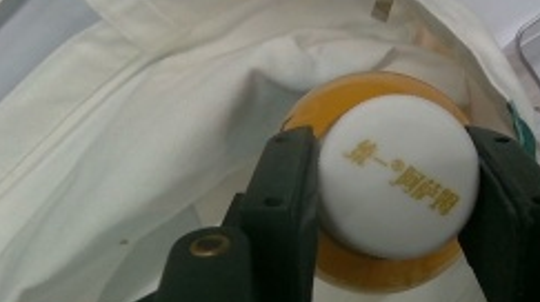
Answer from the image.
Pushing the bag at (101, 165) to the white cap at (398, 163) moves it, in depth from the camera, closer
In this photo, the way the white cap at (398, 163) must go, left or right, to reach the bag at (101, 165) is left.
